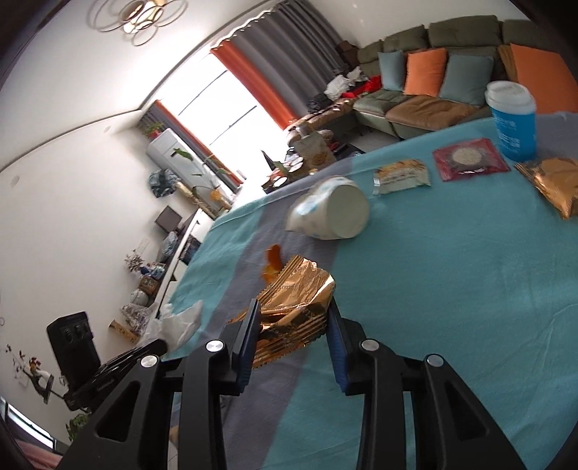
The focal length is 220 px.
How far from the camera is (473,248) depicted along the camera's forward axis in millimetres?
117

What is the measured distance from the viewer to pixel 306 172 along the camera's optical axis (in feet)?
3.206

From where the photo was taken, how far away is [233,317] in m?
0.232

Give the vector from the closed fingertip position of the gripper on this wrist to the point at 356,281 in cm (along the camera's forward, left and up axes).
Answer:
(3.9, -5.0, 1.4)

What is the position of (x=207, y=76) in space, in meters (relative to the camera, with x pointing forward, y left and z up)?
(2.578, 1.357, 2.836)

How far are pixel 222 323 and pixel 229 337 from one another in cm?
16.4

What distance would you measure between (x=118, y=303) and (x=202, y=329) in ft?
6.617

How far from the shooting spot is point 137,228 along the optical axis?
215.9 cm

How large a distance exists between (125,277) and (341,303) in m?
2.340

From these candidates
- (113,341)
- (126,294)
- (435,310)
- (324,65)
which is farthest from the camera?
(324,65)

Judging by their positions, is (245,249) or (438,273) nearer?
(438,273)

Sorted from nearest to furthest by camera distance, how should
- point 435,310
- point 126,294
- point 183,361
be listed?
point 183,361 < point 435,310 < point 126,294

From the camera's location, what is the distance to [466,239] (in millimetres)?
125

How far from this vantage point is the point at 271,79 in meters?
2.599

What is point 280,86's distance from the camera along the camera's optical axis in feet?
8.767

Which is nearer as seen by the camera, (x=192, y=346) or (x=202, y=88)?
(x=192, y=346)

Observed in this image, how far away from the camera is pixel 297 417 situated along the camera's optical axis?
12.0cm

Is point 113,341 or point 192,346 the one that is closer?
point 192,346

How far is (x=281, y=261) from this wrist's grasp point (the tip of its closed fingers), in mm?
115

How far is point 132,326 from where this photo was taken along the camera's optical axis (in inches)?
58.28

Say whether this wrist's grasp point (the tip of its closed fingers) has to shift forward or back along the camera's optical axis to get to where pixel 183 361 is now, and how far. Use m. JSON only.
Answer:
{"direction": "back", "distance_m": 0.059}

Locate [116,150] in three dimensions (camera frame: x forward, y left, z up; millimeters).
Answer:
(2240, 2531, 1464)

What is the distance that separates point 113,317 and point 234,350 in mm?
2145

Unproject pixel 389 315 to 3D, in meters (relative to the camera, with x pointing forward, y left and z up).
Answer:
(0.134, -0.066, -0.042)

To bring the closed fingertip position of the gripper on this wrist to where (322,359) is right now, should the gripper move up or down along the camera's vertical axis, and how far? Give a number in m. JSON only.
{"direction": "down", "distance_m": 0.039}

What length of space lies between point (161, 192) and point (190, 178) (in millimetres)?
524

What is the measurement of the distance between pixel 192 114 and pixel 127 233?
2.345m
